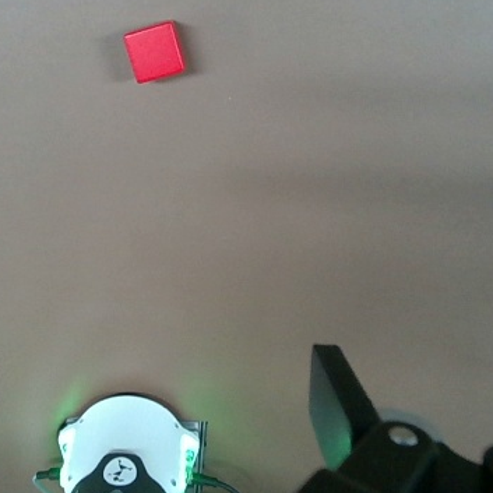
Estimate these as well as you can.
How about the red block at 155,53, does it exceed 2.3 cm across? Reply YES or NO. YES
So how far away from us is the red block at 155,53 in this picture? 20.8 in
